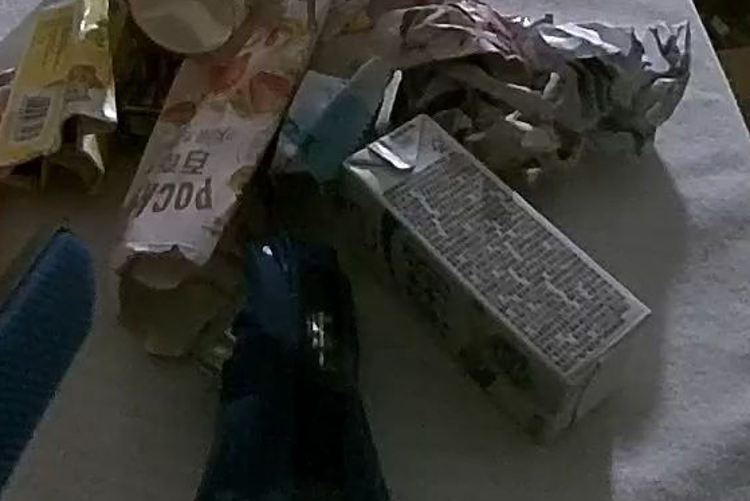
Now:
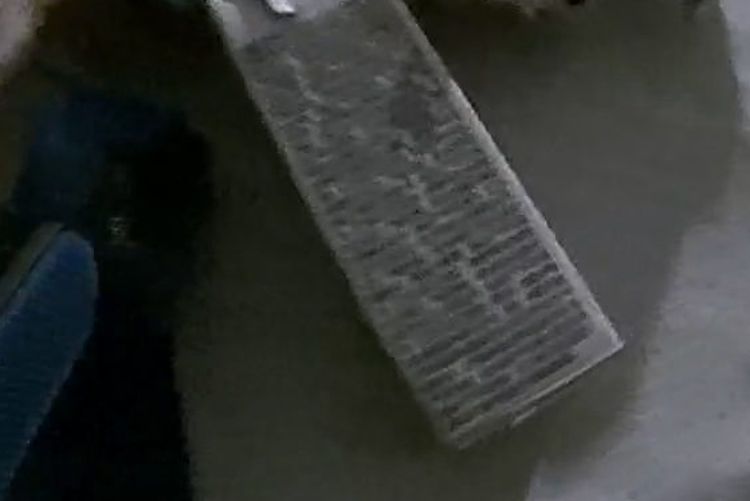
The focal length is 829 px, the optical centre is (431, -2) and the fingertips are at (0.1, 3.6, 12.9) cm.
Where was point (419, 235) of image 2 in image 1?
[517, 273]
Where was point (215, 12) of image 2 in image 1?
[357, 176]
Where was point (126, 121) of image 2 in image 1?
[304, 250]
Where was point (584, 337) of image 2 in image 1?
[626, 310]
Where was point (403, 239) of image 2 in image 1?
[508, 276]
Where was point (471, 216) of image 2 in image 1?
[544, 258]
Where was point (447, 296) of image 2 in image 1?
[541, 301]
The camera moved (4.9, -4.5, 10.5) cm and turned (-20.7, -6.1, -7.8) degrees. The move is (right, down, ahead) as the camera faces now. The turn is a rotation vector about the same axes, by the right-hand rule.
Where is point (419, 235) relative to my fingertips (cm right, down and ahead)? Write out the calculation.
In image 1: (517, 273)
Lens distortion: small
Without the rotation = (517, 273) rotated by (20.7, 6.1, 7.8) degrees = (584, -19)
Parallax in y = -19 - 235 = -254 px
Pixels from centre = -19 - (-2) = -17 px
Depth = (focal length · move down - pixels from centre · move ahead) / parallax = (829 · (-4.5) - (-17) · 10.5) / (-254) = (-3730.5 - (-178.5)) / (-254) = -3552 / (-254) = 14.0 cm
Right of the camera = (x - centre x) · depth / focal length = (419 - 431) · 14.0 / 829 = -0.2 cm
Down from the camera = (y - centre y) · depth / focal length = (235 - (-2)) · 14.0 / 829 = 4.0 cm
From the fingertips = (right, down, depth) - fingertips = (-0.2, 4.0, 14.0) - (0.1, 3.6, 12.9) = (-0.3, 0.4, 1.1) cm
If I closed now, would that point be between the fingertips? maybe
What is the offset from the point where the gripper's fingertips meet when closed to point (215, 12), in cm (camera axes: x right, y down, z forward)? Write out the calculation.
In image 1: (357, 176)
Lens distortion: small
Without the rotation = (357, 176) rotated by (20.7, 6.1, 7.8) degrees = (444, -132)
Parallax in x = 444 - 215 = 229 px
Pixels from centre = 444 - 431 = 13 px
Depth = (focal length · move right - pixels from centre · move ahead) / parallax = (829 · 4.9 - 13 · 10.5) / 229 = (4062.1 - 136.5) / 229 = 3925.6 / 229 = 17.1 cm
Right of the camera = (x - centre x) · depth / focal length = (215 - 431) · 17.1 / 829 = -4.5 cm
Down from the camera = (y - centre y) · depth / focal length = (12 - (-2)) · 17.1 / 829 = 0.3 cm
From the fingertips = (right, down, depth) - fingertips = (-4.5, 0.3, 17.1) - (0.1, 3.6, 12.9) = (-4.6, -3.3, 4.2) cm
If I closed now, would that point be between the fingertips? no
